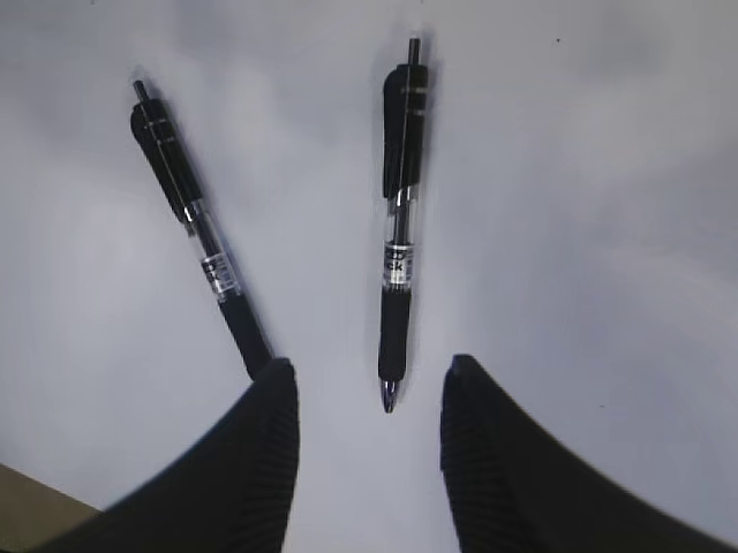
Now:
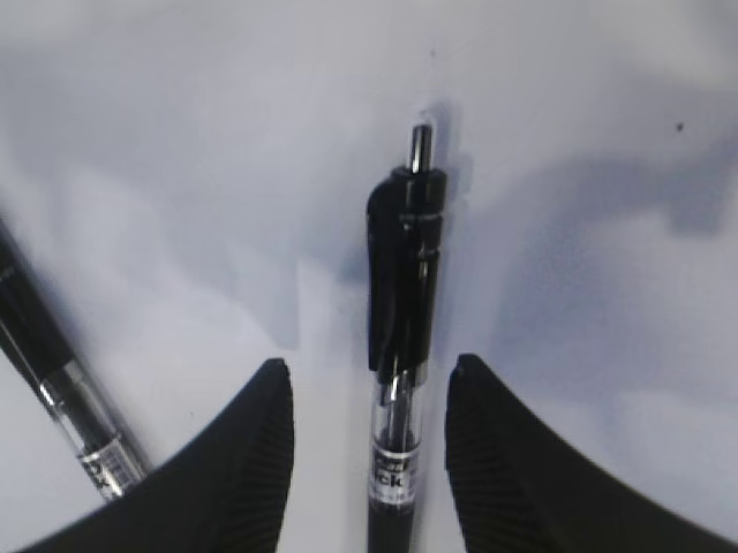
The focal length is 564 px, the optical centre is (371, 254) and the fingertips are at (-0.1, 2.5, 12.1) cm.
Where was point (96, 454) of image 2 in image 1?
[212, 257]
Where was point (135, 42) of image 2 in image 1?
out of view
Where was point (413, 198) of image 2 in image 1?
[409, 78]
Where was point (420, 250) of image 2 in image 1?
[413, 109]
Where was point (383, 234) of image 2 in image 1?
[392, 101]
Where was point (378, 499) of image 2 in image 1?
[388, 281]
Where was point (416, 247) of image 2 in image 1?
[411, 107]
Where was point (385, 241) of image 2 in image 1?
[393, 106]
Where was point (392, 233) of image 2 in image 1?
[397, 100]
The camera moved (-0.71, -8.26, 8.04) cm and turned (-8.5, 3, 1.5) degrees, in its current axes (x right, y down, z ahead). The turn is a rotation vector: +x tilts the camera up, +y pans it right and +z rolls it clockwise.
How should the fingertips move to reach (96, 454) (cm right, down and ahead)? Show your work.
In image 1: (212, 257)
Lens distortion: small
With the camera's turn undone = (212, 257) rotated by (8.5, -3, -1.5) degrees = (177, 177)
Shift in y = 177 − 454 = -277 px
Pixels from centre = 177 − 254 = -77 px
Depth = (focal length × move down − pixels from centre × move ahead) ÷ shift = (564 × (-8.26) − (-77) × 8.04) ÷ (-277) = (-4658.64 − (-619.08)) ÷ (-277) = -4039.56 ÷ (-277) = 14.6 cm
Right of the camera = (x − centre x) × depth ÷ focal length = (96 − 371) × 14.6 ÷ 564 = -7.1 cm
Down from the camera = (y − centre y) × depth ÷ focal length = (454 − 254) × 14.6 ÷ 564 = 5.2 cm
Offset = (right, down, depth) − fingertips = (-7.1, 5.2, 14.6) − (-0.1, 2.5, 12.1) = (-7.0, 2.7, 2.5) cm
Between the fingers? no
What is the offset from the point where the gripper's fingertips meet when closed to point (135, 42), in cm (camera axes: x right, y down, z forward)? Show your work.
In image 1: out of view, so can't triangulate
Estimated depth ≈ 11.7 cm
Right of the camera = (x − centre x) × depth ÷ focal length = (135 − 371) × 11.7 ÷ 564 = -4.9 cm
Down from the camera = (y − centre y) × depth ÷ focal length = (42 − 254) × 11.7 ÷ 564 = -4.4 cm
Offset = (right, down, depth) − fingertips = (-4.9, -4.4, 11.7) − (-0.1, 2.5, 12.1) = (-4.8, -6.9, -0.4) cm
Between the fingers? no
